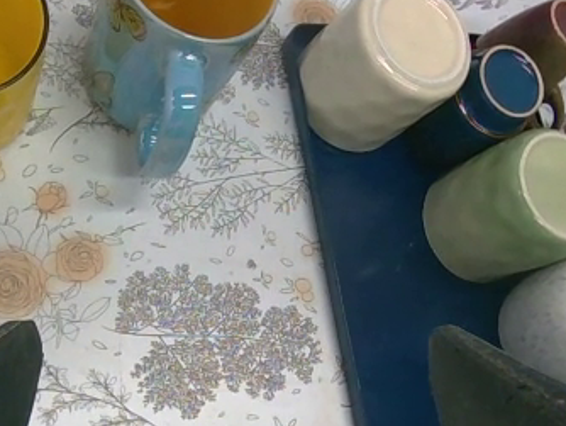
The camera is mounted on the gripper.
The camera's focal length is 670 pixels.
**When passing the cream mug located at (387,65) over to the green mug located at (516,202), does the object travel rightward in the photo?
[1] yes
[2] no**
[1] yes

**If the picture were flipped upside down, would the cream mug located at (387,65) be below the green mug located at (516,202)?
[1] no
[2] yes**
[2] yes

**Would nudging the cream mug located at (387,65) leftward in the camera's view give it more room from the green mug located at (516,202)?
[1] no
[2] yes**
[2] yes

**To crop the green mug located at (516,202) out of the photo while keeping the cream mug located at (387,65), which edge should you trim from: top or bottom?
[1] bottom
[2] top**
[1] bottom

